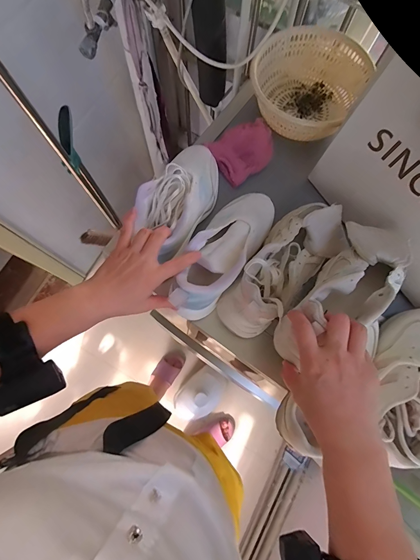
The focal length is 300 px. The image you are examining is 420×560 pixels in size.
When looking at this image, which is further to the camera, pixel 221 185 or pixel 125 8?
pixel 125 8

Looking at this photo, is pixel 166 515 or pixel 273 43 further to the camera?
pixel 273 43

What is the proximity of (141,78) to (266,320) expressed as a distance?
29.57 inches

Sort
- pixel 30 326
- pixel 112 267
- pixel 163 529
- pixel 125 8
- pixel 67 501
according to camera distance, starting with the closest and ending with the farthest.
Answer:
1. pixel 67 501
2. pixel 163 529
3. pixel 30 326
4. pixel 112 267
5. pixel 125 8

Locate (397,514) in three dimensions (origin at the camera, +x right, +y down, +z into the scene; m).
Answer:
(0.161, 0.200, 0.252)

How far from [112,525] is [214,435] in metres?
1.003

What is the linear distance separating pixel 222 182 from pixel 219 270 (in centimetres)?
21.0

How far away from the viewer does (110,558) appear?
0.192m

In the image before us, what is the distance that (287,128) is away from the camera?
0.541m

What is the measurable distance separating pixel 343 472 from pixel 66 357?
1.218 meters

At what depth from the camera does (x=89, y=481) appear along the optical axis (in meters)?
0.265

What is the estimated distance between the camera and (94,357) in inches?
49.01

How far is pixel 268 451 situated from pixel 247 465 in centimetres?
9.7

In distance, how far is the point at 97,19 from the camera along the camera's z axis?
592mm

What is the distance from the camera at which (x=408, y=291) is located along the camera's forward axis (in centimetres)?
48.0

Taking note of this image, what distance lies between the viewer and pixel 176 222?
0.450 metres

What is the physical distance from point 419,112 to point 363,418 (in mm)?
380

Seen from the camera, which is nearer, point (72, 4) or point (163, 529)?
point (163, 529)

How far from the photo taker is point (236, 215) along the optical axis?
19.21 inches

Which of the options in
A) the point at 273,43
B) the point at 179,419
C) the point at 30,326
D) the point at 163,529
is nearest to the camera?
the point at 163,529

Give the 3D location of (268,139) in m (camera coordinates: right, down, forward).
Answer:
(0.111, -0.269, 0.567)

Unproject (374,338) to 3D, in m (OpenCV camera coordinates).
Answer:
(0.253, 0.089, 0.454)

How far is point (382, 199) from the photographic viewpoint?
471mm
